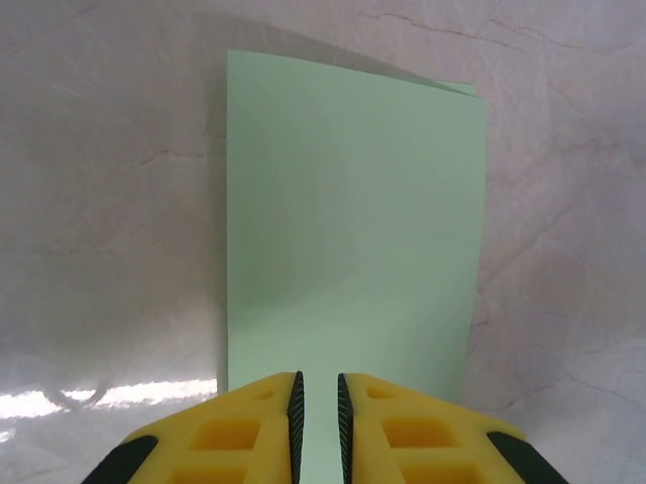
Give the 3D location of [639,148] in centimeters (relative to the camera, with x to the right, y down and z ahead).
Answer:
(16.3, -4.8, 19.9)

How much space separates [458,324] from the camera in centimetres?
16.4

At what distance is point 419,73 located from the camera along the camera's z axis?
0.425ft

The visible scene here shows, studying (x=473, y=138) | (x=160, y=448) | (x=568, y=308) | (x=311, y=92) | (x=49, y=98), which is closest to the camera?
(x=160, y=448)

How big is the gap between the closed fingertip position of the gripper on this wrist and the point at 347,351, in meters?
0.048

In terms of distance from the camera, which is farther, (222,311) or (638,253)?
(638,253)

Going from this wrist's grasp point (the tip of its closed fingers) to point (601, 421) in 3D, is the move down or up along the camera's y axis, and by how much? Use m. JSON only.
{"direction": "down", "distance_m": 0.075}

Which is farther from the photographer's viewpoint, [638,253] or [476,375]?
[638,253]

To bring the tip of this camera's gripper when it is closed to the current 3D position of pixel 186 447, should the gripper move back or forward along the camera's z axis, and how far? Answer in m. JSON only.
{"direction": "back", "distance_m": 0.032}

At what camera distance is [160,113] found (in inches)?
3.86

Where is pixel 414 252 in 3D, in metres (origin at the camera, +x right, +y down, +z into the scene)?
(0.035, 0.003, 0.144)

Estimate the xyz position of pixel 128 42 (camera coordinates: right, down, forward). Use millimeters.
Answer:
(-44, -47, 92)

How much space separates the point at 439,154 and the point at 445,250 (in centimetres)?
3.6

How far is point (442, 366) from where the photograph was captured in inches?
6.49

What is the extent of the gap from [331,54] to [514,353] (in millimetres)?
157

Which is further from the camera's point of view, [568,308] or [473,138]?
[568,308]

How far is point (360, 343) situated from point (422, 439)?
7.0cm

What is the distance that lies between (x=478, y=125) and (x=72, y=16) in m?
0.129

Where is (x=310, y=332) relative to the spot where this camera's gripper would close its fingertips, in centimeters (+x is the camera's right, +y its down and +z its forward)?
(-0.3, -0.6, 3.9)

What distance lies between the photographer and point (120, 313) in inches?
4.08

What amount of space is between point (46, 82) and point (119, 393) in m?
0.080

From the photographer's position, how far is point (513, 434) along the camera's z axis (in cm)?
6.3

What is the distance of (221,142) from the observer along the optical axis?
0.348 feet

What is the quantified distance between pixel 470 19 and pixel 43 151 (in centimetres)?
13.6

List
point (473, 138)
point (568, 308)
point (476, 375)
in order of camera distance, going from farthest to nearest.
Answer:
point (568, 308) > point (476, 375) > point (473, 138)

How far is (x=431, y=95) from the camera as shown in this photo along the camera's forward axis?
13.3cm

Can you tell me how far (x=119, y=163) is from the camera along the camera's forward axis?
0.096 meters
